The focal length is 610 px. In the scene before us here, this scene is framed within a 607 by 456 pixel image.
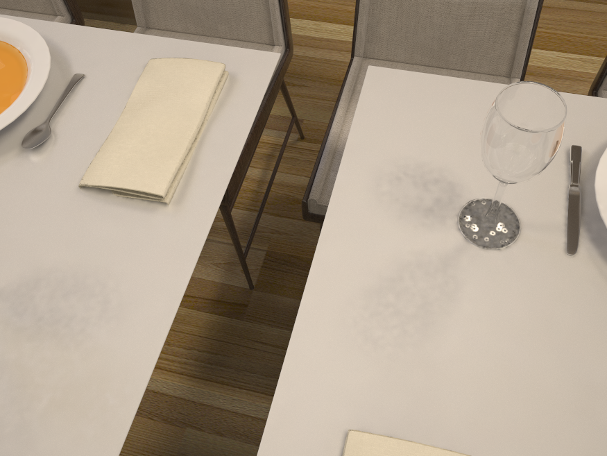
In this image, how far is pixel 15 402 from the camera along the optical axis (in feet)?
2.42

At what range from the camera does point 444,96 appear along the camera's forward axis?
968mm

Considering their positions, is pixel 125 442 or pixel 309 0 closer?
pixel 125 442

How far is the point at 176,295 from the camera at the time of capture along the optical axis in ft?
2.64

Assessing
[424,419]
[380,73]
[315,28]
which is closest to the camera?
[424,419]

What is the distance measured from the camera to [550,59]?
2.06 metres

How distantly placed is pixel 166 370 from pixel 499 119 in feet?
3.80

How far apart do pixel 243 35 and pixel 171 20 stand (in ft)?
0.62

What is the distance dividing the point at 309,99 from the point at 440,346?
1399 mm

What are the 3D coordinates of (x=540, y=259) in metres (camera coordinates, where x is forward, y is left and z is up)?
(0.80, -0.31, -0.04)

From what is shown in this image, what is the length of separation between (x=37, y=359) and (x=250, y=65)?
1.84 ft

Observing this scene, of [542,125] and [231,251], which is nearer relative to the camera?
[542,125]

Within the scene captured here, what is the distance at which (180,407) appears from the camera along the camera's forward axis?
1495 mm

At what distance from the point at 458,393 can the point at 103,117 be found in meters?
0.68

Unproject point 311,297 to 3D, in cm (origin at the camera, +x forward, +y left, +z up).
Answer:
(79, -1, -9)

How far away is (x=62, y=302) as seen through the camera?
2.65ft

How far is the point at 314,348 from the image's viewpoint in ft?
2.48

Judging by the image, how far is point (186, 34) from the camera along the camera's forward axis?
1539 millimetres

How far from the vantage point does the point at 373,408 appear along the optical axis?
28.0 inches

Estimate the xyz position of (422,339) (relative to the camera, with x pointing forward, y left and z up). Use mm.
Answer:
(753, -145, -136)

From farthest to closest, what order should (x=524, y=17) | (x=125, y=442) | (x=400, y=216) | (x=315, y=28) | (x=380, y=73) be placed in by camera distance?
(x=315, y=28) → (x=125, y=442) → (x=524, y=17) → (x=380, y=73) → (x=400, y=216)

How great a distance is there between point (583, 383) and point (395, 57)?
3.06 ft

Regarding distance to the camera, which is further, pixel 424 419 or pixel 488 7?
pixel 488 7
